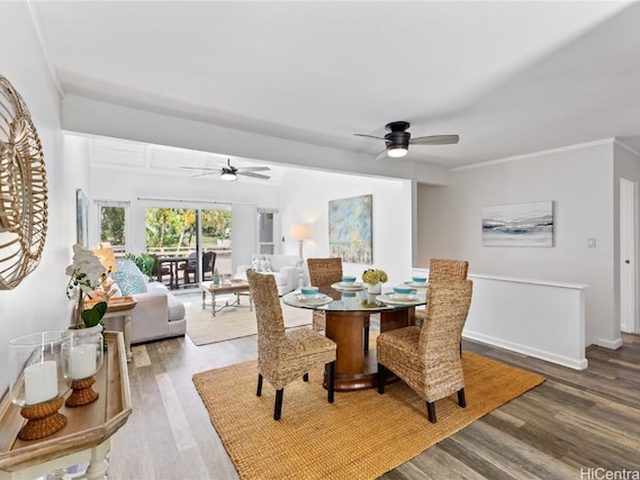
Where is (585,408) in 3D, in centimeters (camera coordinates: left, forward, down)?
(-203, 259, 129)

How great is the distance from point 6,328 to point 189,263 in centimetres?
657

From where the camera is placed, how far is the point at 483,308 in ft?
13.6

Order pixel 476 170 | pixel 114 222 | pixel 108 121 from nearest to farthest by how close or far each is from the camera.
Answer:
pixel 108 121 < pixel 476 170 < pixel 114 222

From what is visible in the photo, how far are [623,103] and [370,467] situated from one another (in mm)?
3472

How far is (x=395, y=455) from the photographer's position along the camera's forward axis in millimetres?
2026

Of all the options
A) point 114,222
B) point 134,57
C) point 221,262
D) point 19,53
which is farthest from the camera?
point 221,262

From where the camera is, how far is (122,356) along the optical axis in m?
1.60

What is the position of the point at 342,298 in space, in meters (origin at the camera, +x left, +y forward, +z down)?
(-0.20, 3.05, 0.54)

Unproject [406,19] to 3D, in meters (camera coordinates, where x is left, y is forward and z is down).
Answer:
(-0.44, 1.69, -1.11)

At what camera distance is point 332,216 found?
669 centimetres

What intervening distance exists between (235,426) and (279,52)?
246 centimetres

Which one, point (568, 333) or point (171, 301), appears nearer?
point (568, 333)

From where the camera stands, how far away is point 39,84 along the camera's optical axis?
180 centimetres

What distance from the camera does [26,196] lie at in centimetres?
132

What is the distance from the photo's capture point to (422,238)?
6.16 meters

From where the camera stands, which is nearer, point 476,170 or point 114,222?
point 476,170

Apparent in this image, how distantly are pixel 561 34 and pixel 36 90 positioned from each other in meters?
2.84

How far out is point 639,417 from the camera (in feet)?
8.12

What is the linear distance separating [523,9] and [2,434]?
8.63 feet

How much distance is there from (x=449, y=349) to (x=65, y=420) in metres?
2.26

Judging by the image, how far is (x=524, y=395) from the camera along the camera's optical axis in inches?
110

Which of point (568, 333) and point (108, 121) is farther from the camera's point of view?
point (568, 333)
